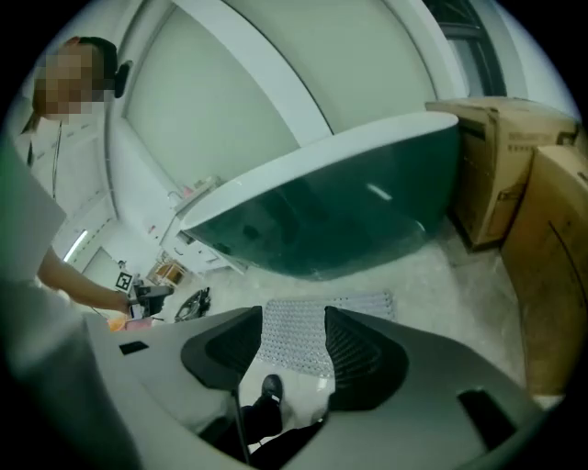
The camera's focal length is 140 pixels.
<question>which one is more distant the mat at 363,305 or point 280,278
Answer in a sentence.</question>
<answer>It would be point 280,278.</answer>
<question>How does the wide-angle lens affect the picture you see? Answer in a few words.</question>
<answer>Curved fisheye distortion, dark corners</answer>
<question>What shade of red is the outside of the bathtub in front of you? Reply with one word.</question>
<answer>Green</answer>
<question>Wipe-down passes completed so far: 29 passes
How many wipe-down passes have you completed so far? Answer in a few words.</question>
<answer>29 passes</answer>
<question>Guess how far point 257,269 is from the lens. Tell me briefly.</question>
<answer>44.7 in or so.</answer>
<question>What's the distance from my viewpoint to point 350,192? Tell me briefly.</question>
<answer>Looks like 11.5 in.</answer>
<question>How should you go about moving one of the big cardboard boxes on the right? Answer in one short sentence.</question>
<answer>Get help and support it from underneath, since it looks too big for the gripper alone.</answer>
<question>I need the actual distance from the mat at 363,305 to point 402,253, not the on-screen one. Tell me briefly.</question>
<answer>Around 11.1 in, point to point.</answer>
